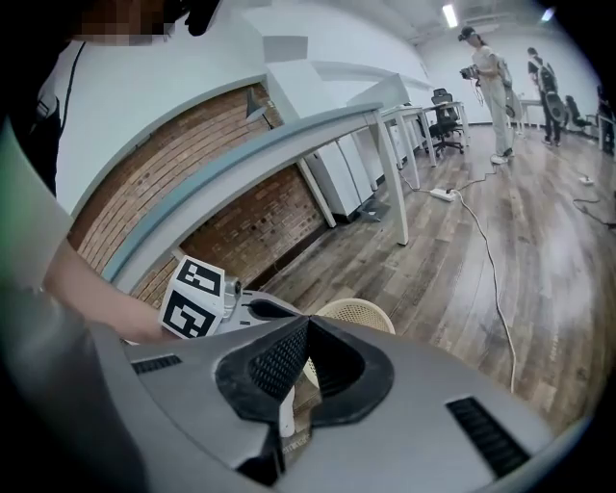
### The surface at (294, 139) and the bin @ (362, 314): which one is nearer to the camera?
I'd say the surface at (294, 139).

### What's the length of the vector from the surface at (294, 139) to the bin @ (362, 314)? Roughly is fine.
Roughly 22 in in a straight line.

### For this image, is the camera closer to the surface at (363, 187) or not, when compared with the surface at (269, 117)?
no

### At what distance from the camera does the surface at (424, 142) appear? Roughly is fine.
Depth: 84 in.

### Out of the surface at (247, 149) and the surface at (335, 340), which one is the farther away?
the surface at (247, 149)

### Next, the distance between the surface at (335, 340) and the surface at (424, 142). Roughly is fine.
About 149 in, straight-line.

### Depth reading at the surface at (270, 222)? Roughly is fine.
Estimated at 45 in.

